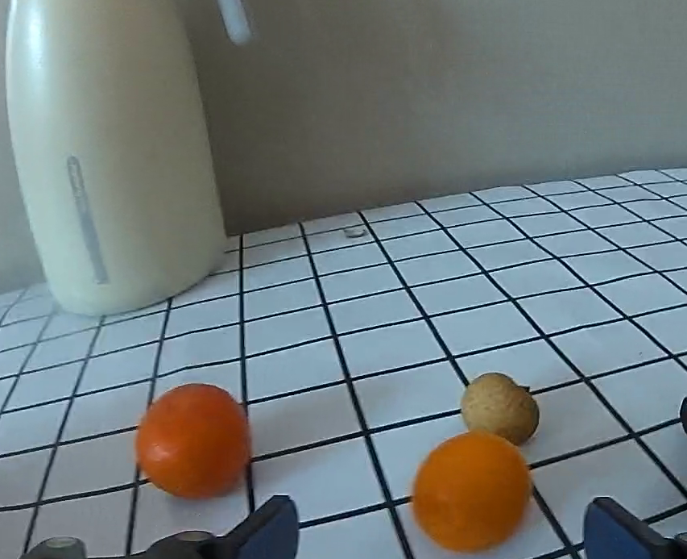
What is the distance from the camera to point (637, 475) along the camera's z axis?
0.603 ft

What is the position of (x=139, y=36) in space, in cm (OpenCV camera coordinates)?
(-12.7, -14.9, 33.2)

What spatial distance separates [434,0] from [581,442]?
38.9cm

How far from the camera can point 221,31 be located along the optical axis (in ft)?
1.460

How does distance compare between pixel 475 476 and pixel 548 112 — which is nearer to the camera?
pixel 475 476

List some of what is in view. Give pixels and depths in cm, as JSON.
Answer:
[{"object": "cream thermos jug", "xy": [109, 128], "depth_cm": 33.4}]

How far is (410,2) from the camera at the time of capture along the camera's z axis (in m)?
0.458

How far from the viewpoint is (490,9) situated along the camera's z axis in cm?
46.8

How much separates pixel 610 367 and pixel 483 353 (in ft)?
0.194

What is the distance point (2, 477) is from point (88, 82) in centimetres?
22.0

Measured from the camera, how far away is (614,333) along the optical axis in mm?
271

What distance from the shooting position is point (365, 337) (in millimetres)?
302

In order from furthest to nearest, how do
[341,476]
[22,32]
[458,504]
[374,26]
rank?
[374,26], [22,32], [341,476], [458,504]

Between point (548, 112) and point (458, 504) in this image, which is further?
point (548, 112)

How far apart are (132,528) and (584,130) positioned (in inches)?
19.44

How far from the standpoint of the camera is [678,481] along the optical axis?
176 millimetres

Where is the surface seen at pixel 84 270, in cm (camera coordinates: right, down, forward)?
(-16.5, -1.0, 35.8)

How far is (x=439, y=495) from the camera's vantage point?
15.9cm
